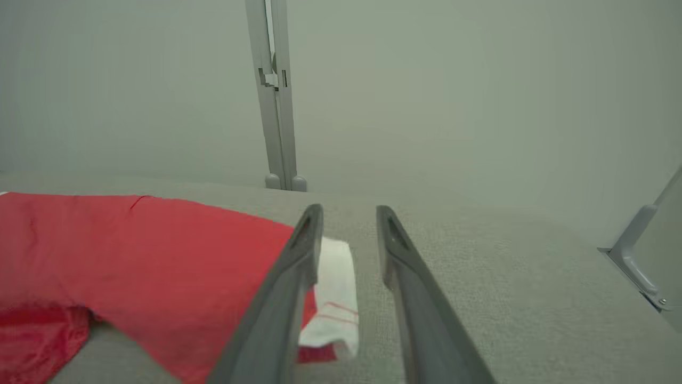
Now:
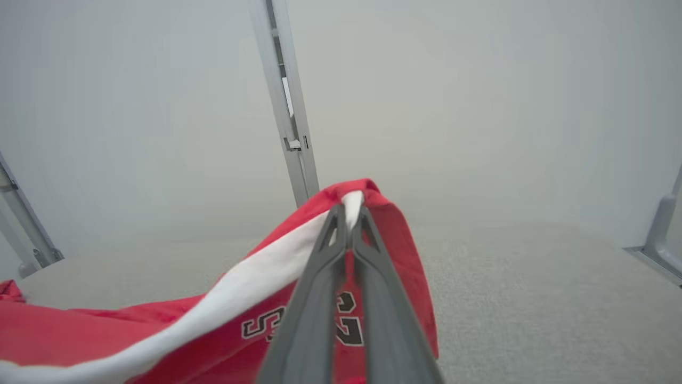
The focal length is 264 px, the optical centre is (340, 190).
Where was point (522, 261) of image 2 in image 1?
[503, 258]
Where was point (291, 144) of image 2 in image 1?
[266, 78]
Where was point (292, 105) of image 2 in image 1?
[273, 29]
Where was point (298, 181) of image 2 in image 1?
[271, 124]
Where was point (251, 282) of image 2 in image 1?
moved
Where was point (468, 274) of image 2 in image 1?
[440, 265]
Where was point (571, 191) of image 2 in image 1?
[559, 183]
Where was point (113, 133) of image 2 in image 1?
[55, 32]
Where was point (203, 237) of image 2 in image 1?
[160, 171]
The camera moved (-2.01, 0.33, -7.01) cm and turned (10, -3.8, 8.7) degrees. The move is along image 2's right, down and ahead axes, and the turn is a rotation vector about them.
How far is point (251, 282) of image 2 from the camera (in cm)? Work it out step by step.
Match in image 1: it moved, so can't triangulate
Depth ≈ 10.8 cm
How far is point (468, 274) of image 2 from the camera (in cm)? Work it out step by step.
Match in image 1: (440, 265)
Lens distortion: small
With the camera's turn undone = (440, 265) rotated by (-10, 3.8, -8.7) degrees = (483, 301)
Disparity in y = 301 − 274 = 27 px
Pixels from centre = 301 − 190 = 111 px
Depth = (focal length × move down − pixels from centre × move ahead) / disparity = (264 × 0.33 − 111 × (-7.01)) / 27 = (87.12 − (-778.11)) / 27 = 865.23 / 27 = 32.0 cm
